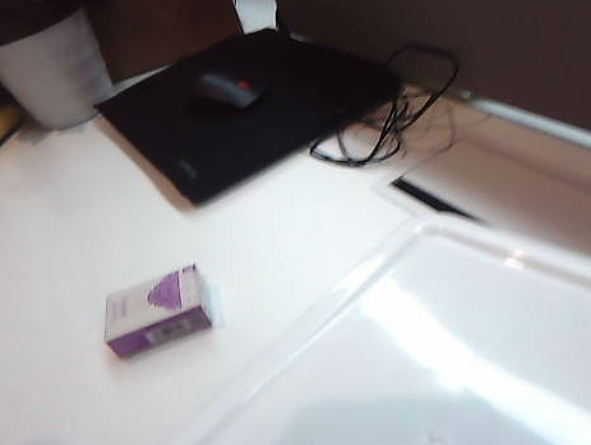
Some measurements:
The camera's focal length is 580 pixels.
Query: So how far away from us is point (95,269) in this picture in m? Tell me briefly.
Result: About 0.571 m.
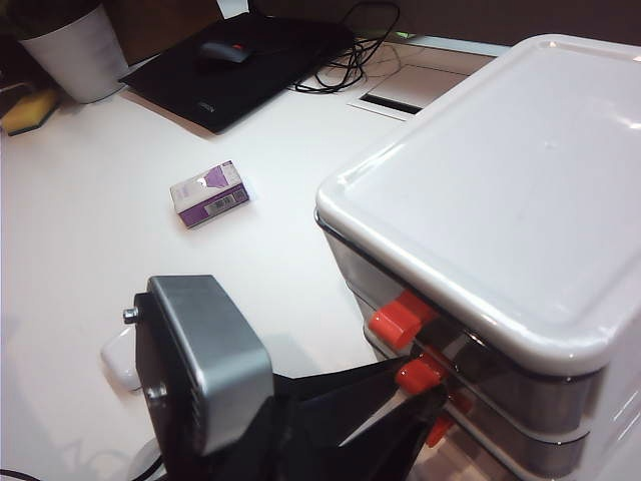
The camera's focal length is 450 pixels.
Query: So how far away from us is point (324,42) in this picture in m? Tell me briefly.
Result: About 0.713 m.
